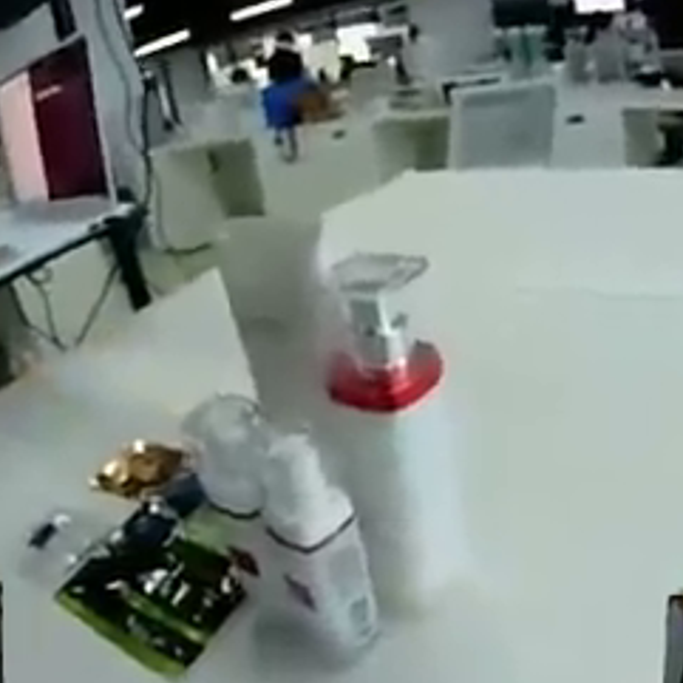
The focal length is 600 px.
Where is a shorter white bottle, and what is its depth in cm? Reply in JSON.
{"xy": [321, 590], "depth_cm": 21.6}
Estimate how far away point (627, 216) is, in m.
0.735
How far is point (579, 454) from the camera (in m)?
0.338
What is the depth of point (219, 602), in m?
0.285
